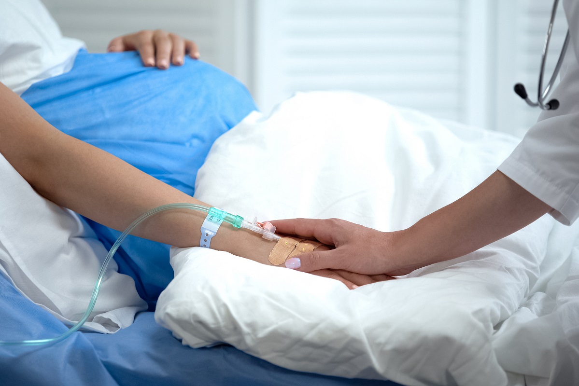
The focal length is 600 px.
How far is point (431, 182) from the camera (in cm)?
80.8
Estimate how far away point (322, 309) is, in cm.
59.8
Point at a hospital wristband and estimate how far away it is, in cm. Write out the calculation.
Position in the image: (209, 229)
Endpoints: (202, 247), (215, 214)
Apparent size = sqrt((215 - 202)**2 + (247 - 214)**2) = 35 px
Physical size ~ 4.3 cm
Distance = focal length * physical size / apparent size = 600 * 4.3 / 35 = 73.7 cm
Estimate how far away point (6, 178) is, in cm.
71.0
